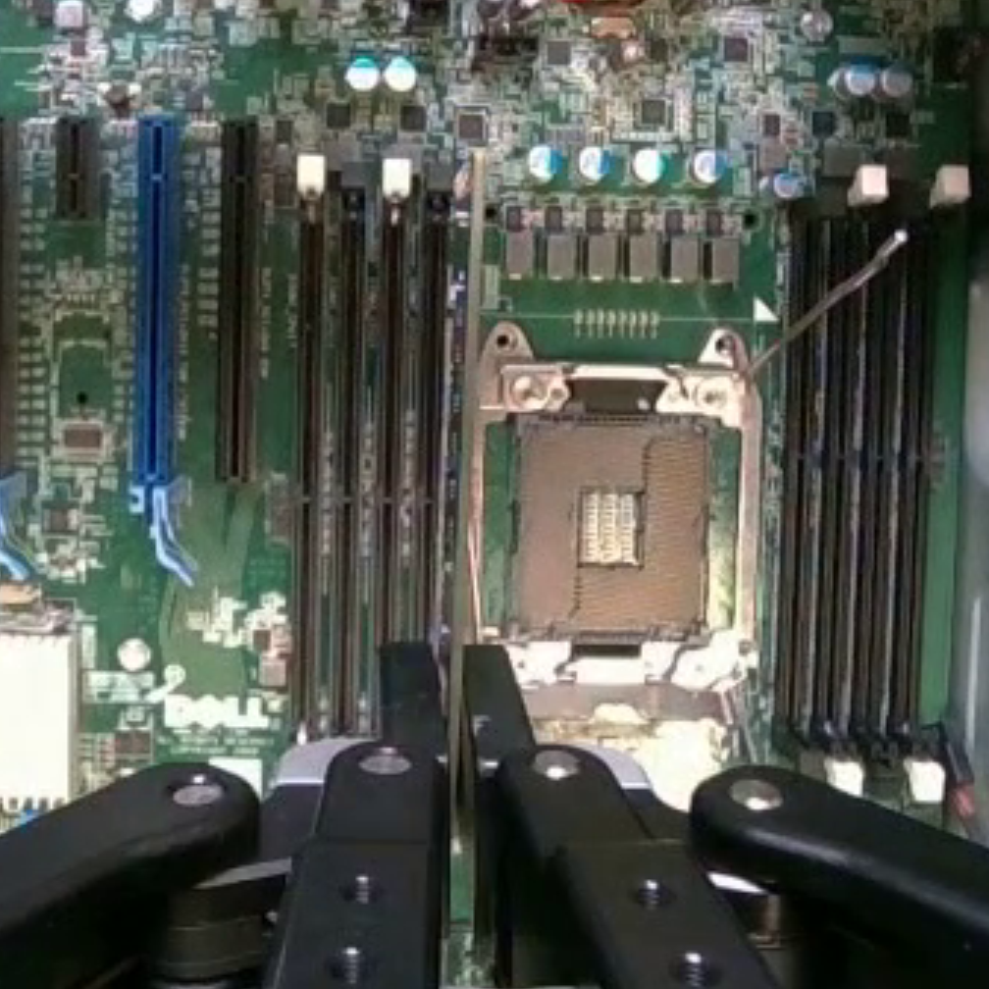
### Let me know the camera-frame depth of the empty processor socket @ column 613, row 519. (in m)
0.296

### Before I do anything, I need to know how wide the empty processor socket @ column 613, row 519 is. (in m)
0.048

